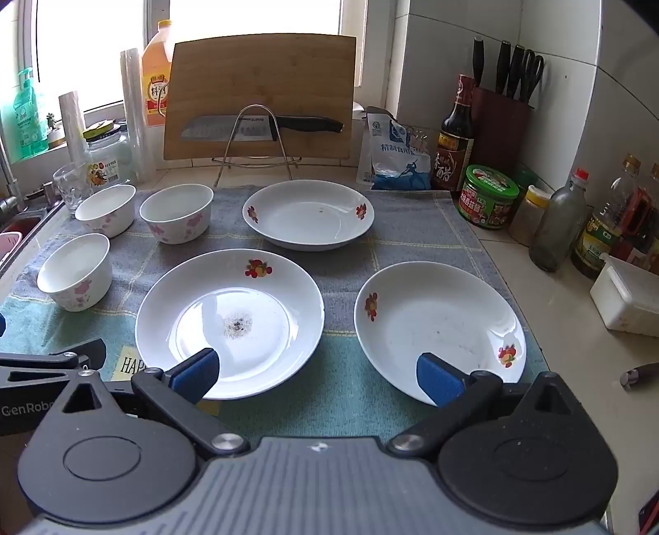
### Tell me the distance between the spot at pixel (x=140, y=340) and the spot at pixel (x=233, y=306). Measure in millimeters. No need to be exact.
106

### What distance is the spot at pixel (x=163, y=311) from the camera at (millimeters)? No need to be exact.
286

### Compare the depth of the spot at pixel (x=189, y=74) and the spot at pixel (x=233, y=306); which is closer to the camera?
spot at pixel (x=233, y=306)

